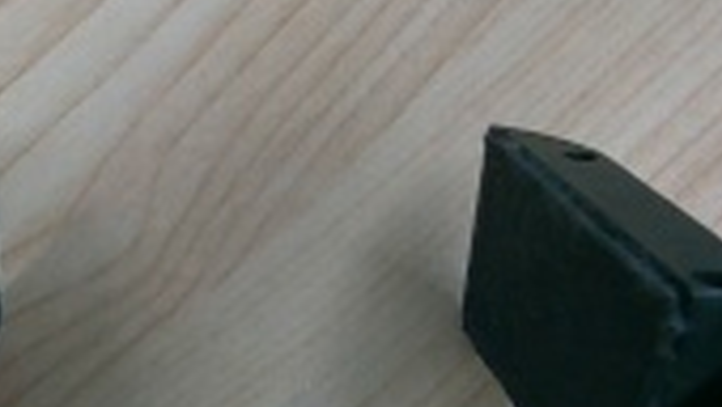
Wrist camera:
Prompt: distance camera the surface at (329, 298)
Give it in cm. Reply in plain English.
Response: The surface at (329, 298) lies at roughly 11.0 cm from the camera.

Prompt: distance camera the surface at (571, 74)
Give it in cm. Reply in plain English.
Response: The surface at (571, 74) lies at roughly 13.3 cm from the camera.

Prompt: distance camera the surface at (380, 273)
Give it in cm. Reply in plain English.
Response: The surface at (380, 273) lies at roughly 11.3 cm from the camera.

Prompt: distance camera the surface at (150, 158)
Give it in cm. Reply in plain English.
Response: The surface at (150, 158) lies at roughly 11.4 cm from the camera.

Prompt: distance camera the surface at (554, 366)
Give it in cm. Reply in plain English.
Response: The surface at (554, 366) lies at roughly 8.3 cm from the camera.

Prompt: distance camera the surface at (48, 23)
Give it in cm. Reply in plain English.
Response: The surface at (48, 23) lies at roughly 12.1 cm from the camera.

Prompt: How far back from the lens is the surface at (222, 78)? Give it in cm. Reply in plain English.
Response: The z-distance from the camera to the surface at (222, 78) is 12.2 cm.

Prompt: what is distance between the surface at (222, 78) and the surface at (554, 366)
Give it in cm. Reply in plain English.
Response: The distance from the surface at (222, 78) to the surface at (554, 366) is 6.0 cm.

